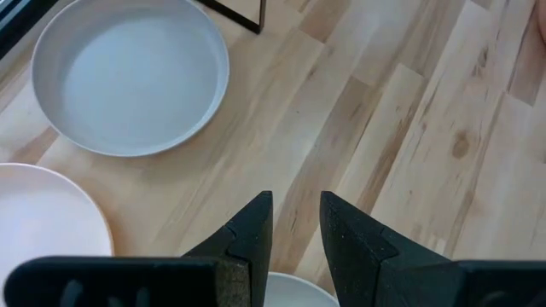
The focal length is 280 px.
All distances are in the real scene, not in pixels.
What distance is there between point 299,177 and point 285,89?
0.101 m

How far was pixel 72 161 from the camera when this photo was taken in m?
0.266

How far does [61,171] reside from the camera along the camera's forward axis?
10.36 inches

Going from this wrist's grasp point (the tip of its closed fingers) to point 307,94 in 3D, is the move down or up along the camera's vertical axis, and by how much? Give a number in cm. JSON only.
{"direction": "up", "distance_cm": 8.9}

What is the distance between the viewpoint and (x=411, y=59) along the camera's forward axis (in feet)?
1.113

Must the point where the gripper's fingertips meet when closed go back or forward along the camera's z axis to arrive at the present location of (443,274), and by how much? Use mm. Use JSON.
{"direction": "back", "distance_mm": 68}

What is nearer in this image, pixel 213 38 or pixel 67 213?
pixel 67 213

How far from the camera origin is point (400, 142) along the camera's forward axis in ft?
1.027

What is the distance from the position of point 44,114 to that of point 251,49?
21.3 centimetres

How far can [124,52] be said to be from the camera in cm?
29.4

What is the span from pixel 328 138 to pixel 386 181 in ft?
0.260

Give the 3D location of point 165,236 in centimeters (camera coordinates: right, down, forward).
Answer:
(-10.4, 7.7, 26.2)

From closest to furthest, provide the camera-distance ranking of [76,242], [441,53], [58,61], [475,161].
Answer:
1. [76,242]
2. [58,61]
3. [475,161]
4. [441,53]

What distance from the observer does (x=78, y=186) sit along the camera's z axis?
24.9 cm

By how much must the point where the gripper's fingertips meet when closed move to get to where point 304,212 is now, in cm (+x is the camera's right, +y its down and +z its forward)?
(2.1, 3.9, 17.4)

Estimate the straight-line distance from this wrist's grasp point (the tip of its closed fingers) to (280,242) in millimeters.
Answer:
178

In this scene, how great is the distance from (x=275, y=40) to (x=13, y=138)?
28.4 cm

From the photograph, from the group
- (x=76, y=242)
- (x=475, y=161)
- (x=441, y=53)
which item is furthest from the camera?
(x=441, y=53)

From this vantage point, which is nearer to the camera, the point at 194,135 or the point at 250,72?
the point at 194,135

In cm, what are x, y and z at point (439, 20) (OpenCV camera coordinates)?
(21.6, -17.6, 35.7)

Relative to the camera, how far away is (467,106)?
13.15 inches

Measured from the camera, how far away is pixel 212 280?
1.36 inches

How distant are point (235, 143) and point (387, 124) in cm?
17.4

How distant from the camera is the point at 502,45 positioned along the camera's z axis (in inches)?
14.20

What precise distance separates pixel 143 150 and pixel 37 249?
12.6cm

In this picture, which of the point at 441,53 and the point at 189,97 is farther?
the point at 441,53

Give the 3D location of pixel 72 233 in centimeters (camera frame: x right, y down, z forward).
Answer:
(-18.7, 7.1, 25.2)
